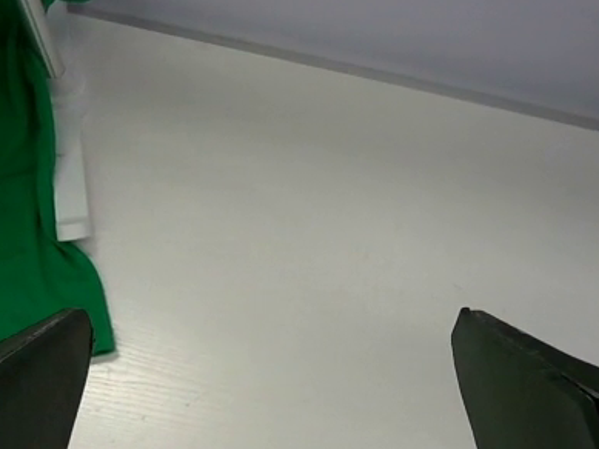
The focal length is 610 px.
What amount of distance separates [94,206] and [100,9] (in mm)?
301

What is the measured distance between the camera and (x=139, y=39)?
2.303 ft

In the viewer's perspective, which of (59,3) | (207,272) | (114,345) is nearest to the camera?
(114,345)

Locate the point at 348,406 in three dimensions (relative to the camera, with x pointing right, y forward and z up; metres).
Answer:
(0.040, 0.499, -0.150)

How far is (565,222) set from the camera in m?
0.628

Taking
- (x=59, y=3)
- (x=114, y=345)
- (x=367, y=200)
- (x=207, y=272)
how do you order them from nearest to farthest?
(x=114, y=345)
(x=207, y=272)
(x=367, y=200)
(x=59, y=3)

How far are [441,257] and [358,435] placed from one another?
0.631 feet

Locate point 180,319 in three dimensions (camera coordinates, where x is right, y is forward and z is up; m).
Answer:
(-0.103, 0.523, -0.082)

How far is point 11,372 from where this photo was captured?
0.105 meters

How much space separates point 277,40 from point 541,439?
0.680m

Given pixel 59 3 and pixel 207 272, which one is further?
pixel 59 3

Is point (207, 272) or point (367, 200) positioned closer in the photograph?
point (207, 272)

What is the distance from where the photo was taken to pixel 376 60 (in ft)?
2.378

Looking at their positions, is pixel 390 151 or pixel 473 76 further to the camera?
pixel 473 76

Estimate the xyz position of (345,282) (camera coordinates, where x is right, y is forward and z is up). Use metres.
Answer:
(0.042, 0.562, -0.053)

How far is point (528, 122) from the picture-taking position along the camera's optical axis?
69.9cm

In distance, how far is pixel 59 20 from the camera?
677 mm

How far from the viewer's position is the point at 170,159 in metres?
0.614

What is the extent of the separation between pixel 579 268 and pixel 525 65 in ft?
0.783

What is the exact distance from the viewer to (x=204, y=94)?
2.187 ft

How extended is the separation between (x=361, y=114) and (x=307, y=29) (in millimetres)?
124

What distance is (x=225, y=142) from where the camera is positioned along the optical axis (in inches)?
24.94

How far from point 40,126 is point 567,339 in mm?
530
